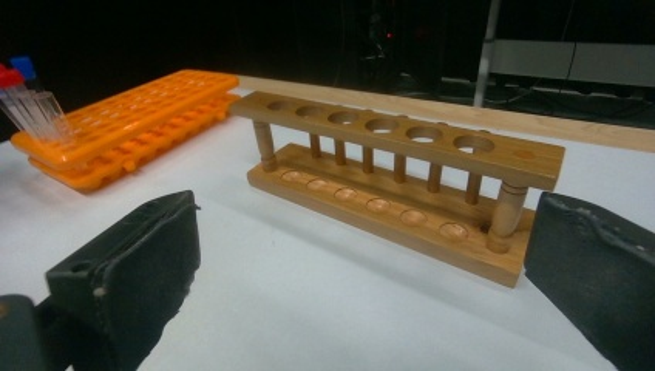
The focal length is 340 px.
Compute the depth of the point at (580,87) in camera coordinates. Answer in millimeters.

The camera is separated from the point at (580,87) by 1768 millimeters.

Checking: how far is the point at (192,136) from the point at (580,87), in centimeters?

The distance separating the point at (192,136) and the point at (580,87) is roughly 207.3 centimeters.

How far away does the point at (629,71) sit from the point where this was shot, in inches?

The distance from the camera to the point at (629,71) is 51.5 inches.

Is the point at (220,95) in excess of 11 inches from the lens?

Yes.

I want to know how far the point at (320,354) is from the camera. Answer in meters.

Along the camera's viewing axis, the point at (320,354) is 0.189 meters out.

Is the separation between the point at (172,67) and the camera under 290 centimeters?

Yes.

